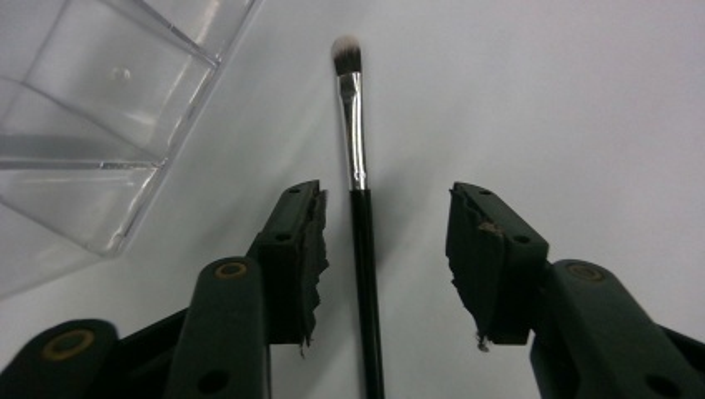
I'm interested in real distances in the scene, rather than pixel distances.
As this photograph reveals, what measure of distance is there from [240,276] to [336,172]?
0.231ft

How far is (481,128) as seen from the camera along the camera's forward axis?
13.2cm

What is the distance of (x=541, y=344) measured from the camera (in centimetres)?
6.9

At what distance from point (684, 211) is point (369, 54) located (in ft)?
0.437

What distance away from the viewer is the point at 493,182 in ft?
0.440

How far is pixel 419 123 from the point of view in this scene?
13.1cm

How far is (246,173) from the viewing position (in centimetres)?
13.2

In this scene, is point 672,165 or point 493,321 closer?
point 493,321

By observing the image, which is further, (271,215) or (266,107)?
(266,107)

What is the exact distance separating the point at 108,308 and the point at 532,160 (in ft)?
0.552

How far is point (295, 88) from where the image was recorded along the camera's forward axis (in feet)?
0.425

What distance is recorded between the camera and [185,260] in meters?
0.134

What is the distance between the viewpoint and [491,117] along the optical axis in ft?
0.432

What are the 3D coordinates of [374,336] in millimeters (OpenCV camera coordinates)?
(8, 52, 136)

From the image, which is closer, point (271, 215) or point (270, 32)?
point (271, 215)

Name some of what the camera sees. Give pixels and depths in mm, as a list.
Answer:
- makeup brush [358,182]: 132 mm
- organiser box [90,125]: 128 mm

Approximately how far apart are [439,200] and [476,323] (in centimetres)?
5.8

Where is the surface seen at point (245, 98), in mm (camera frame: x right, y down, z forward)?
(-39, -36, 129)
